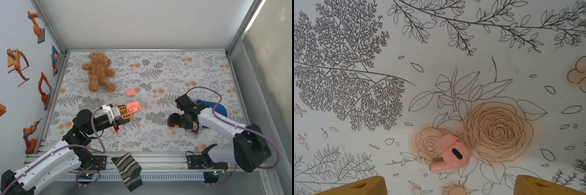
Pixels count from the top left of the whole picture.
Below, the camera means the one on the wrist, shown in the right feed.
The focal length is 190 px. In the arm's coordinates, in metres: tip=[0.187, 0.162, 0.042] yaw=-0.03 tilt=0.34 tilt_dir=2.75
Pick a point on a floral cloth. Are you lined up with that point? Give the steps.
Floral cloth: pixel (352, 72)
Where the gripper would land: (459, 167)
Gap right in the image ≈ -0.076 m
Gap up in the image ≈ 0.049 m
Image right, in the arm's axes = (cos(yaw), sin(yaw)) = (cos(-0.03), sin(-0.03)) = (1.000, -0.030)
Image up, in the arm's axes = (-sin(yaw), cos(yaw)) = (0.030, 1.000)
Move = gap right × image right + gap up × image up = -0.076 × (1.000, -0.030) + 0.049 × (0.030, 1.000) = (-0.075, 0.051) m
Target = tip + move = (0.187, 0.162) + (-0.075, 0.051) = (0.112, 0.213) m
Distance to move = √((-0.075)² + 0.051²) = 0.091 m
Lined up (within 0.02 m)? 0.091 ≥ 0.02, so no
